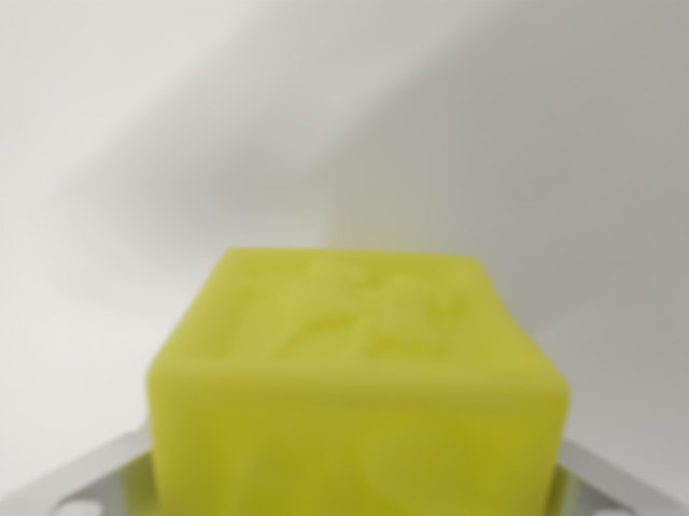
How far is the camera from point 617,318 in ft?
0.506

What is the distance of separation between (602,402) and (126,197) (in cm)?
14.7

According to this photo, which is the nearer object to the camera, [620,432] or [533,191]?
[533,191]

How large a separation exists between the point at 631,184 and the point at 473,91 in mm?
48

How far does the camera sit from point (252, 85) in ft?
0.438

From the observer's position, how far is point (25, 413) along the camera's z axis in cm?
16.2

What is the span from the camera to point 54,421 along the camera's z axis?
6.42 inches

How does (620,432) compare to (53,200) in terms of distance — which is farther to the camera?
(620,432)

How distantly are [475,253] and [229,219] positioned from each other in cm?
6.6

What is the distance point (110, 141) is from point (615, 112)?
0.126 metres

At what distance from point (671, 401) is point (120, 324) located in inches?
6.37

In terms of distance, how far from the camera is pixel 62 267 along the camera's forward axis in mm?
148

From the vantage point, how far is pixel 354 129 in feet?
0.450

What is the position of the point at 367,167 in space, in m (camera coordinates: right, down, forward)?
(0.004, -0.024, 0.140)

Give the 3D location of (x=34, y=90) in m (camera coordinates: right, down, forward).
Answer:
(-0.077, -0.041, 0.134)

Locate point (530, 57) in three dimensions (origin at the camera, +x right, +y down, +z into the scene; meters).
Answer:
(0.043, -0.049, 0.132)

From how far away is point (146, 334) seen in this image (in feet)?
0.507

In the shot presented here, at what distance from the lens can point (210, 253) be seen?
147 mm

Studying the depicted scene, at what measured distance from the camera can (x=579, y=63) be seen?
132 millimetres

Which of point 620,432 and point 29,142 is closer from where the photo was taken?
point 29,142

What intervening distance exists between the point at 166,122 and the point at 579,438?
0.149 meters
